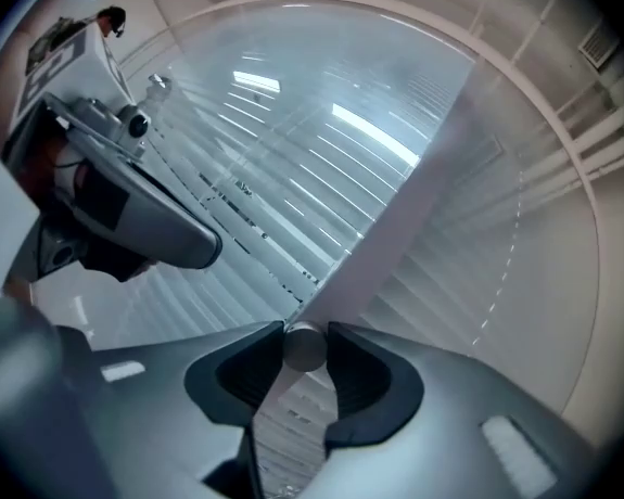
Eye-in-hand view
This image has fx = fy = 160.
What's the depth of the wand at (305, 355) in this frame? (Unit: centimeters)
9.7 cm
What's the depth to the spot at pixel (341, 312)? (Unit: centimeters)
10.8 cm
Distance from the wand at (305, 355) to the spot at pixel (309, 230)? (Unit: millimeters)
114 mm
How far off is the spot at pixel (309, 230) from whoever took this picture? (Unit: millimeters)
169 mm
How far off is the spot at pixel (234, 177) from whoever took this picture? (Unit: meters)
0.185 m
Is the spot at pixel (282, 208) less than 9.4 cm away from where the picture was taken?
no
